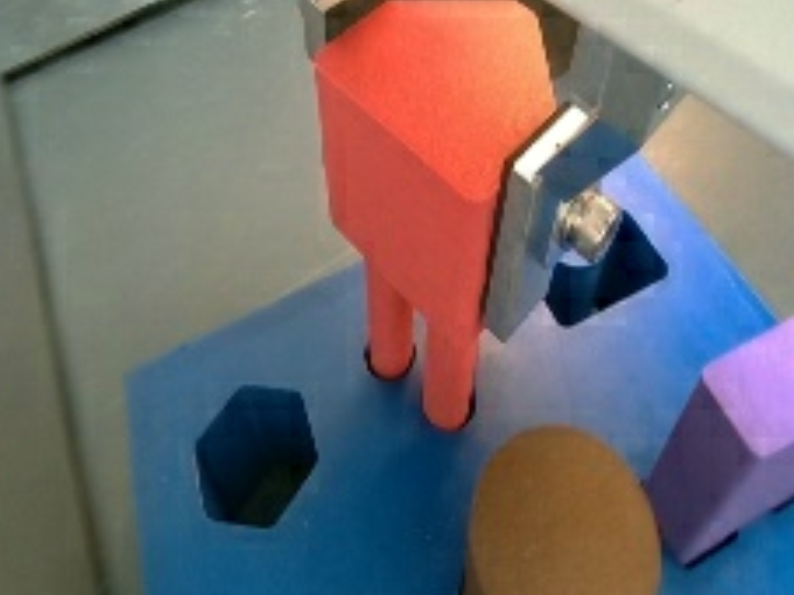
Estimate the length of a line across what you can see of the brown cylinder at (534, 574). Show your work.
True size ≈ 4.0 cm
Opposite edges: (466, 574), (659, 574)
Apparent size = 659 - 466 = 193 px
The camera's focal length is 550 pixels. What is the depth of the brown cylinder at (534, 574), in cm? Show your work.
Depth = focal length × true size / apparent size = 550 × 4.0 / 193 = 11.4 cm
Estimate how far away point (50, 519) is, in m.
0.218
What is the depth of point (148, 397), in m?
0.203
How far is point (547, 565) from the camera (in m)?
0.116
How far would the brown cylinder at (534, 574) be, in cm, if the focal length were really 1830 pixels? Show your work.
Depth = focal length × true size / apparent size = 1830 × 4.0 / 193 = 37.9 cm
